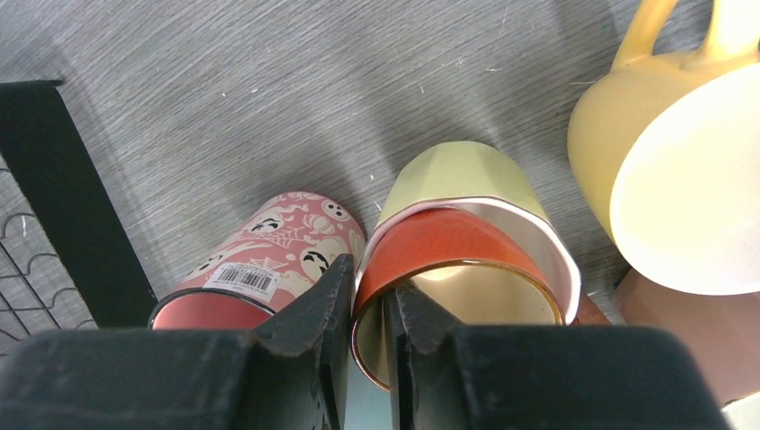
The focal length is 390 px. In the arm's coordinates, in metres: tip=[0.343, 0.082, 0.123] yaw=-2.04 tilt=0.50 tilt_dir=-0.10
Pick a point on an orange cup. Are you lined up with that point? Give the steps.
Orange cup: pixel (444, 250)
Spot straight below the gripper: (403, 180)
Gap right in the picture ≈ 0.029 m
Gap up in the picture ≈ 0.027 m, ignoring height (the point only appears below the landing spot because of the viewpoint)
Picture right, in the arm's axes = (cos(yaw), sin(yaw)) = (cos(-2.04), sin(-2.04)) = (-0.452, -0.892)
Picture up, in the arm's axes = (-sin(yaw), cos(yaw)) = (0.892, -0.452)
Move = gap right × picture right + gap up × picture up = 0.029 × (-0.452, -0.892) + 0.027 × (0.892, -0.452) = (0.011, -0.038) m
Target = tip + move = (0.343, 0.082) + (0.011, -0.038) = (0.354, 0.044) m
Length of the move = √(0.011² + (-0.038)²) = 0.040 m
Lined up (within 0.02 m)? 0.040 ≥ 0.02, so no
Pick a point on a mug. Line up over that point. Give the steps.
Mug: pixel (462, 176)
Spot straight below the gripper: (403, 180)
Gap right in the picture ≈ 0.034 m
Gap up in the picture ≈ 0.033 m
Picture right, in the arm's axes = (cos(yaw), sin(yaw)) = (cos(-2.04), sin(-2.04)) = (-0.452, -0.892)
Picture up, in the arm's axes = (-sin(yaw), cos(yaw)) = (0.892, -0.452)
Move = gap right × picture right + gap up × picture up = 0.034 × (-0.452, -0.892) + 0.033 × (0.892, -0.452) = (0.014, -0.045) m
Target = tip + move = (0.343, 0.082) + (0.014, -0.045) = (0.357, 0.037) m
Length of the move = √(0.014² + (-0.045)²) = 0.047 m
Lined up already (within 0.02 m)? 0.047 ≥ 0.02, so no
